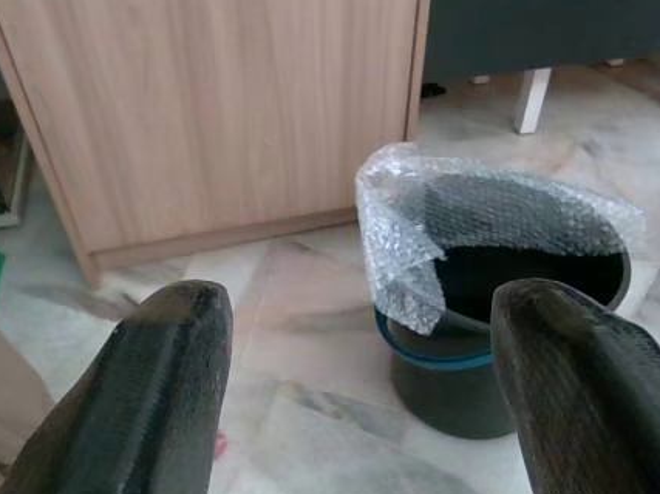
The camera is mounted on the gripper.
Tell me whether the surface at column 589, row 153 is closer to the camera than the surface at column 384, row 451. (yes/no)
No
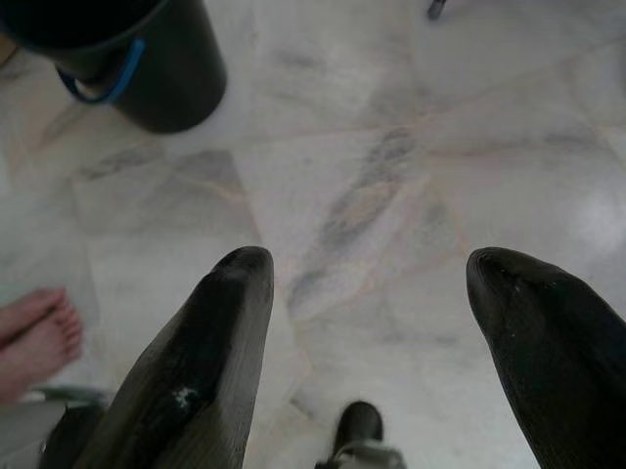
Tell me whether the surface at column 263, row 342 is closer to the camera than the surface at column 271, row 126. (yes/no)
Yes
